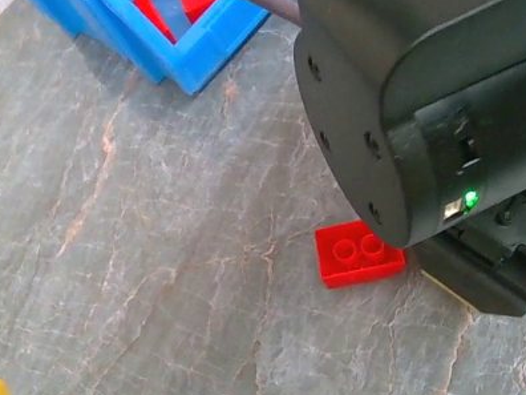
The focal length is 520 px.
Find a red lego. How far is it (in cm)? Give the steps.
Location: (353, 256)
Edges: (354, 222), (366, 281)
Span in the image = √((366 − 354)² + (281 − 222)²) = 60 px
Physical span ≈ 3.5 cm
Distance from the camera = focal length × physical span / span in the image = 520 × 3.5 / 60 = 30.3 cm
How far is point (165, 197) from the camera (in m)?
0.390
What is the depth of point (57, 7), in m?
0.478
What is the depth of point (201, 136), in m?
0.406
